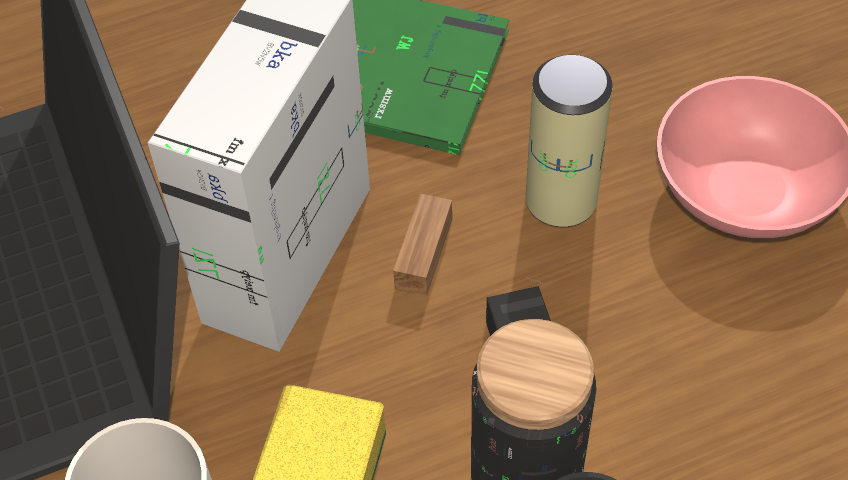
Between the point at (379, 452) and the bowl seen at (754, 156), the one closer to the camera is the point at (379, 452).
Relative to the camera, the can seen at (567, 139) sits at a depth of 35.9in.
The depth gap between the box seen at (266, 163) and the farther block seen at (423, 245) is 5.9in.
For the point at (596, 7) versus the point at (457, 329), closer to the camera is the point at (457, 329).
